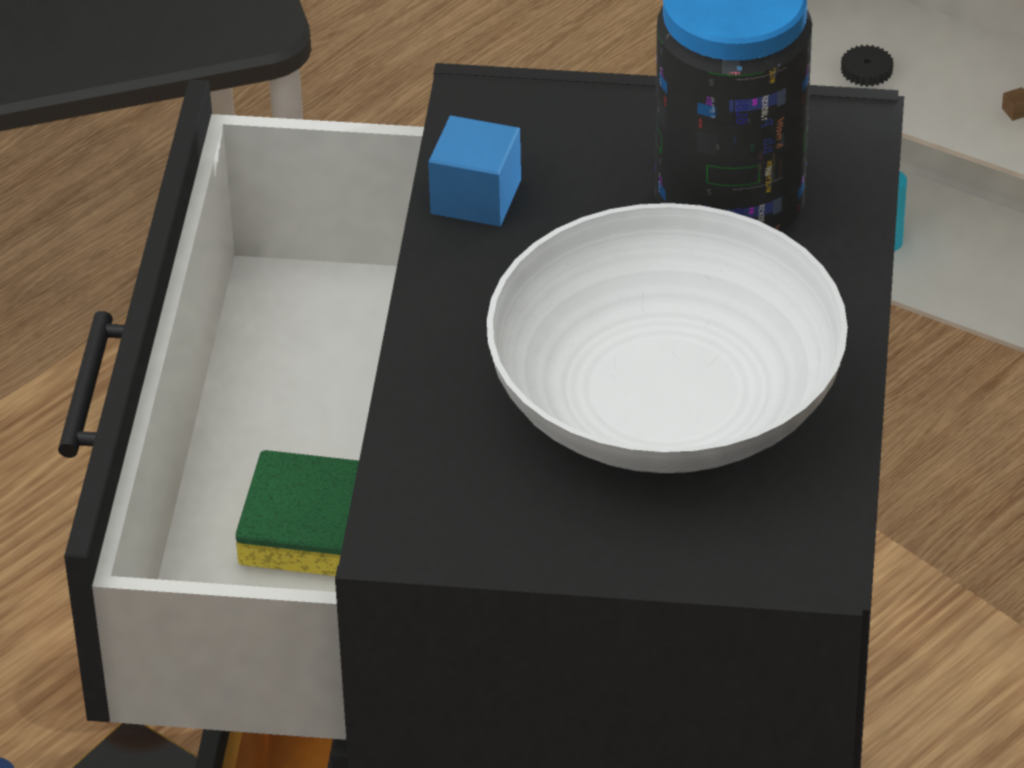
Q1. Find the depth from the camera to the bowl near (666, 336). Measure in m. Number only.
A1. 2.14

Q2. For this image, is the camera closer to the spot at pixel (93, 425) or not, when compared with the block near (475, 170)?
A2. No

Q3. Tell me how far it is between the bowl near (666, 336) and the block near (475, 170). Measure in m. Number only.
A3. 0.14

